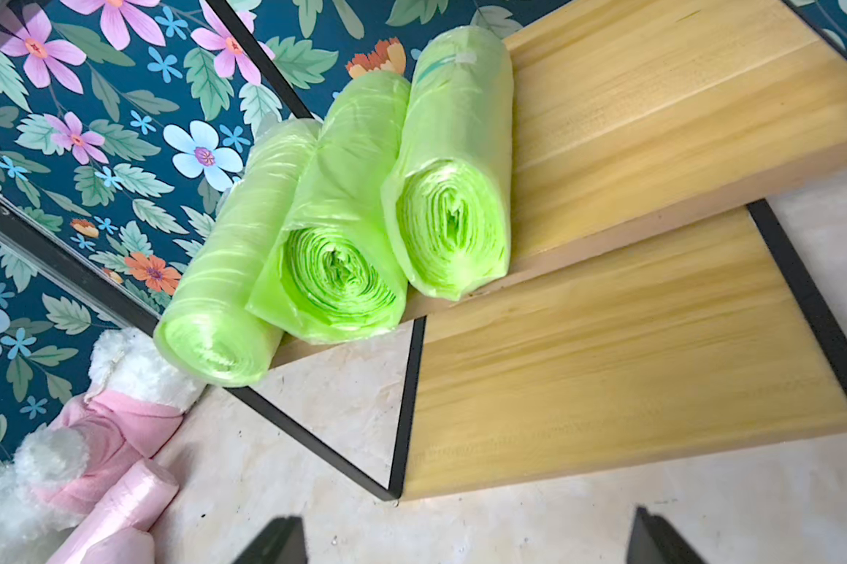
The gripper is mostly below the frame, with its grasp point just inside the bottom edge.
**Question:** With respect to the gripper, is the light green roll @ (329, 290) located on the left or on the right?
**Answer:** left

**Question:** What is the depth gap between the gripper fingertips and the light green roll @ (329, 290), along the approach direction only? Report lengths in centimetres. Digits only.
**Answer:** 10.9

